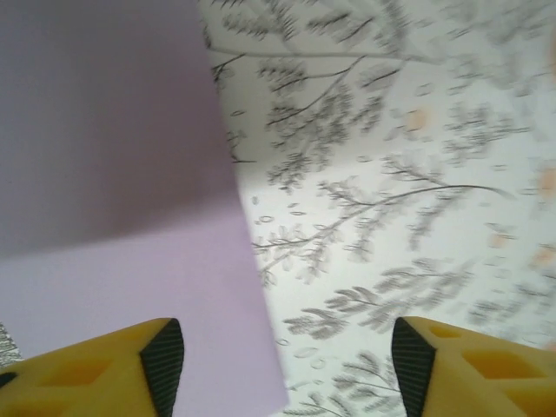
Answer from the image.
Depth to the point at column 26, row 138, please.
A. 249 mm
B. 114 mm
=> B
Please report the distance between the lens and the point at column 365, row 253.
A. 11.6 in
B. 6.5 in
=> B
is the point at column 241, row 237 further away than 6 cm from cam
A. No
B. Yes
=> B
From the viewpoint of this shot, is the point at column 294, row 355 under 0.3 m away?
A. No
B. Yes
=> B
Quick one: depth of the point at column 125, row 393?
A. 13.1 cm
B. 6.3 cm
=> B
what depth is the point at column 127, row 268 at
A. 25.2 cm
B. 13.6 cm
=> B
